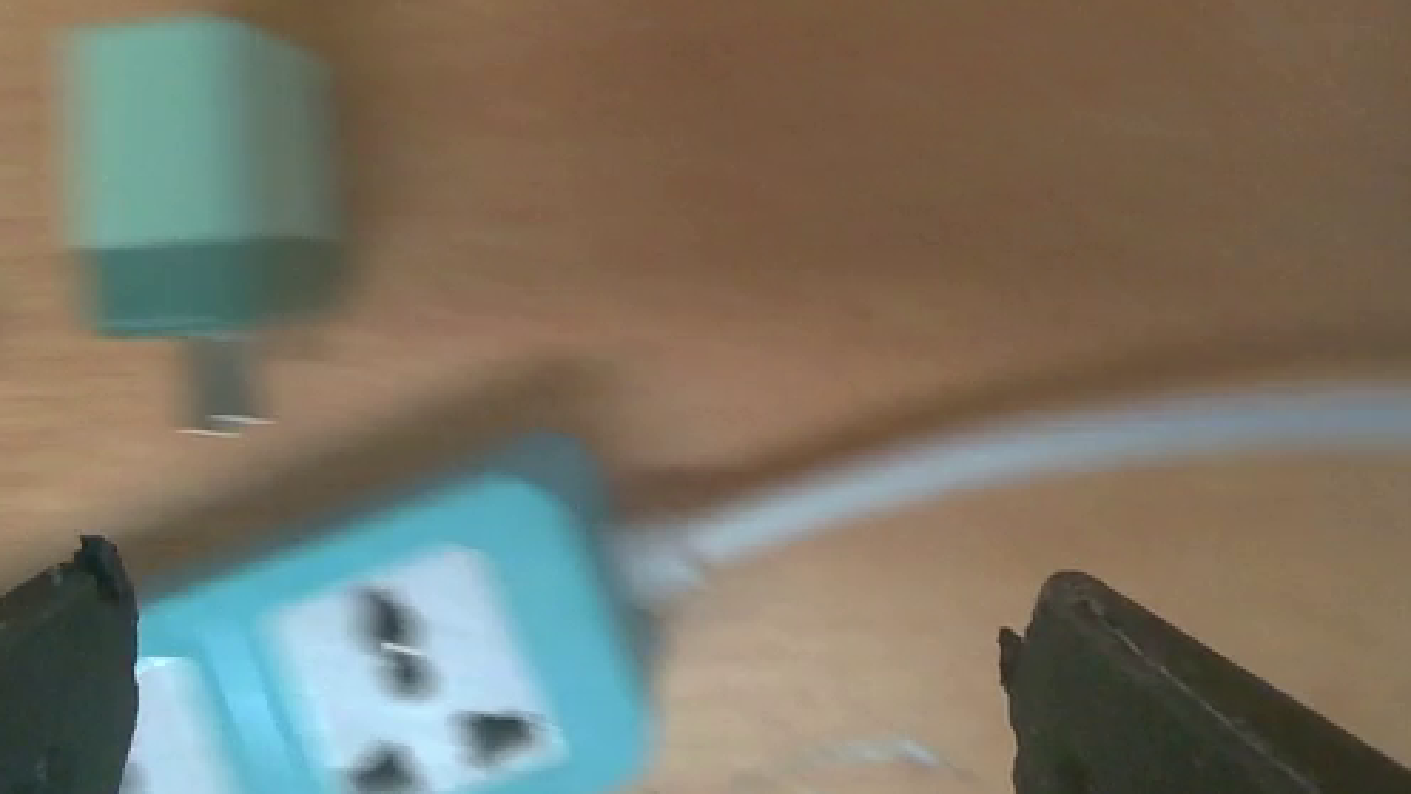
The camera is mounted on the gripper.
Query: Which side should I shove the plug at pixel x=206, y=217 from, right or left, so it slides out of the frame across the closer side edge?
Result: Right.
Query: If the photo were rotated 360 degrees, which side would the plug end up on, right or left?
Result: Left.
